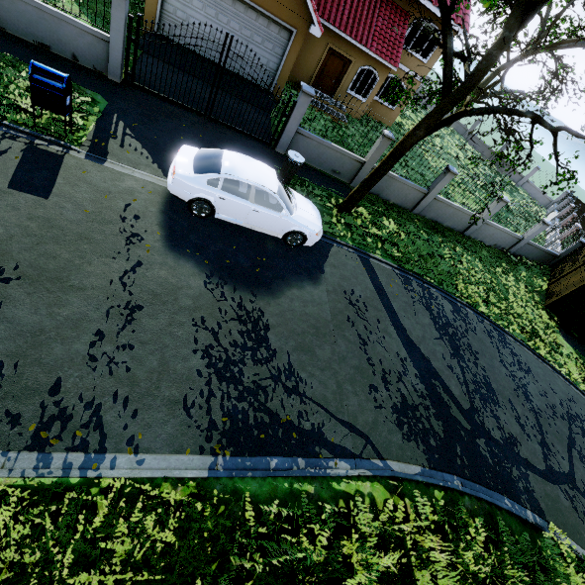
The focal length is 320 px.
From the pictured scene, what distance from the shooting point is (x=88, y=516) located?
4215mm

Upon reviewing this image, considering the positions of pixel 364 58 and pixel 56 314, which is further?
pixel 364 58

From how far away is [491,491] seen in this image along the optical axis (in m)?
7.57

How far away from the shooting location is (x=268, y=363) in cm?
681

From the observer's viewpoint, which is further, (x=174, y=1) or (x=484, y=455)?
(x=174, y=1)

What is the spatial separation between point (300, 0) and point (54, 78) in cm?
1016

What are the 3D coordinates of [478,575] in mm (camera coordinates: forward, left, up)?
(6215, -3633, -5516)

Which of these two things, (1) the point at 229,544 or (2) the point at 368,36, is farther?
(2) the point at 368,36

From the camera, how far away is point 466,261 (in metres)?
14.8

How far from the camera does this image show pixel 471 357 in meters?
10.5

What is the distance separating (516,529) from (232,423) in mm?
7091

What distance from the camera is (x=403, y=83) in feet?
66.1

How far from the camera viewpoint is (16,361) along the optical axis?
4.84 meters

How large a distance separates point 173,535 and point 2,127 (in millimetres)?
9207

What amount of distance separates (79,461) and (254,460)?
262 cm

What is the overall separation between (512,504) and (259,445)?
6.59 meters

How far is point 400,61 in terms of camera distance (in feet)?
63.1

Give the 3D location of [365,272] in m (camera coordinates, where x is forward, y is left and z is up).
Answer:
(10.58, -2.46, 0.67)

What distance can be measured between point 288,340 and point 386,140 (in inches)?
378

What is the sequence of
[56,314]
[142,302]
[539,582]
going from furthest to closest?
[539,582] → [142,302] → [56,314]

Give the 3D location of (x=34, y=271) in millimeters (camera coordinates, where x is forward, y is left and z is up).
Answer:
(5717, 4619, 375)

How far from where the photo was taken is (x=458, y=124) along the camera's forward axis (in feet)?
112

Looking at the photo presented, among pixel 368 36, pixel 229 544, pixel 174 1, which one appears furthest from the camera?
pixel 368 36
